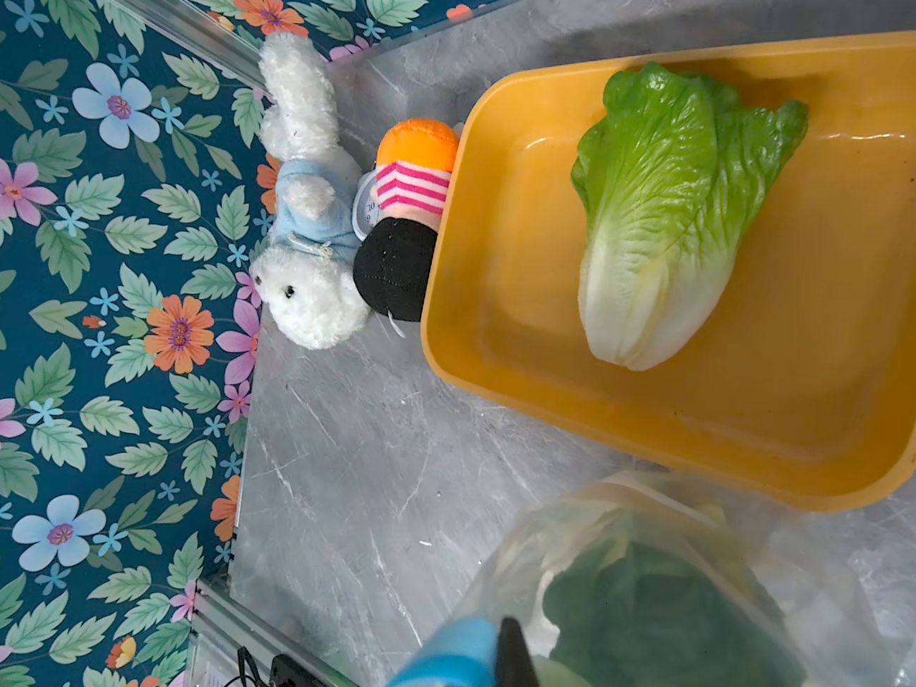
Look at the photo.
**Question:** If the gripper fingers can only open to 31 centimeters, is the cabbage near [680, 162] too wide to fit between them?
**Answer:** Nope.

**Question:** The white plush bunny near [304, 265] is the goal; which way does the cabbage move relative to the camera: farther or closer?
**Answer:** Farther.

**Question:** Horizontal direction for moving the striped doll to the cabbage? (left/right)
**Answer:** Right.

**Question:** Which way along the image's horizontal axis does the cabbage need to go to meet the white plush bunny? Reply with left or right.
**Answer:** Left.

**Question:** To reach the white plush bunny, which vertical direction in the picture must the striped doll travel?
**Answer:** Down.

